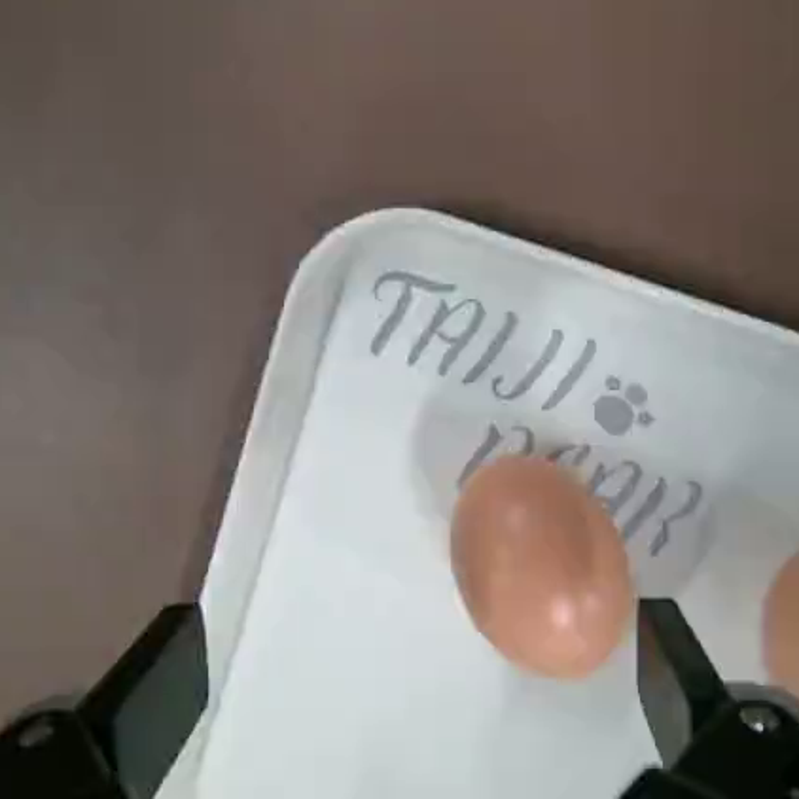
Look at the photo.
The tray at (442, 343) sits seven centimetres from the gripper's fingertips.
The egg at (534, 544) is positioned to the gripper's right.
